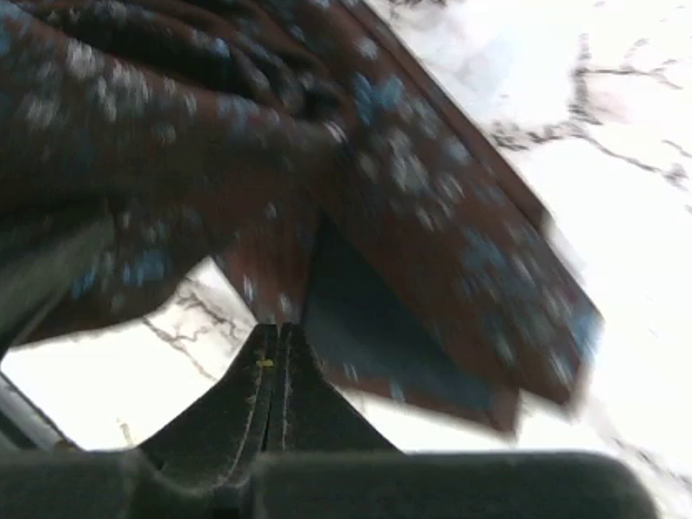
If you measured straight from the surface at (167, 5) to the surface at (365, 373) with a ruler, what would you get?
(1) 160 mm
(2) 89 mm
(2) 89 mm

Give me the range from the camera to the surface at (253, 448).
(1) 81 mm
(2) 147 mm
(1) 81 mm

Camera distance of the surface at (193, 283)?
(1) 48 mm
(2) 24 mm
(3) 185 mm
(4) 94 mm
(3) 185 mm

